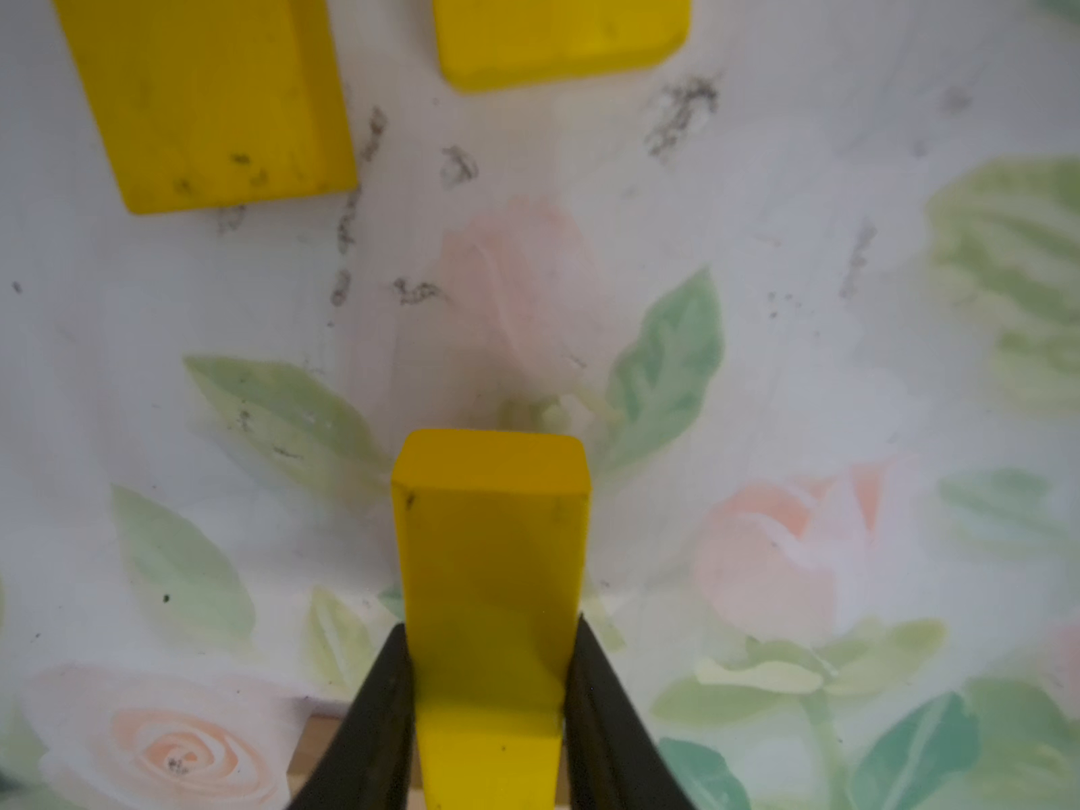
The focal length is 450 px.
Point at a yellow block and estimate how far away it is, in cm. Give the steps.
Position in the image: (212, 86)
Opposite edges: (92, 109), (338, 77)
Size in pixels = sqrt((338 - 92)^2 + (109 - 77)^2) = 248 px
Actual size ≈ 3.2 cm
Depth = focal length * actual size / size in pixels = 450 * 3.2 / 248 = 5.8 cm
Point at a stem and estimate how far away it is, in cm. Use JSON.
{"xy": [815, 707], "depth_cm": 11.2}
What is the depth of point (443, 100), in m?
0.07
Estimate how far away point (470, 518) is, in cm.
6.9
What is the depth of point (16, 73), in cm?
7.1
